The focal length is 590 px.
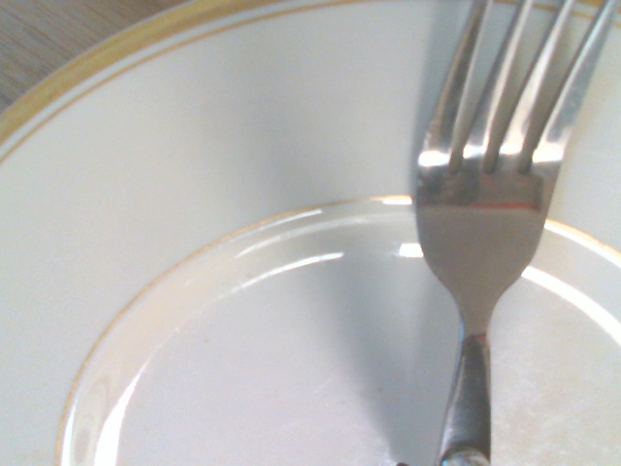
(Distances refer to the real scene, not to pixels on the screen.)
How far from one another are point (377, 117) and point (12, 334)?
3.45 inches

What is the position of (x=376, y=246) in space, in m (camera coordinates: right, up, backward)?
(0.014, -0.004, -0.128)

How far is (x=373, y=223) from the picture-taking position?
0.413 ft

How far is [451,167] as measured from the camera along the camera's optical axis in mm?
116

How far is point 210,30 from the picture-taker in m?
0.10

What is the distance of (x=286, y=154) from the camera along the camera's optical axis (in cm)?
11.6

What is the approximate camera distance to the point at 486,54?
10.7 cm

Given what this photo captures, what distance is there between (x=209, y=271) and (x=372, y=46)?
60 mm

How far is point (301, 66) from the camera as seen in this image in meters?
0.11

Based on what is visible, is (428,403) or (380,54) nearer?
(380,54)

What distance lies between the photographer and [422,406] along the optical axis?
0.469ft

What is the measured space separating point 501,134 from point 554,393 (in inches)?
2.56

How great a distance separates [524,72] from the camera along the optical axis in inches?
4.24

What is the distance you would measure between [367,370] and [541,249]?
4.8 centimetres

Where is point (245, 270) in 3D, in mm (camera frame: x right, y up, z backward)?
(-15, -10, -132)

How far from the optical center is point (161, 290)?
0.13 m

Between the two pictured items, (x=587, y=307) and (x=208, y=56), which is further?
(x=587, y=307)

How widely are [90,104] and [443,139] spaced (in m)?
0.07

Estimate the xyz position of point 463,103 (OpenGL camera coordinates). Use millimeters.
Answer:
(28, 23, -110)

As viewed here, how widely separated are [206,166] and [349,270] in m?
0.04

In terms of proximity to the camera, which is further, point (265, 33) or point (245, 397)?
point (245, 397)
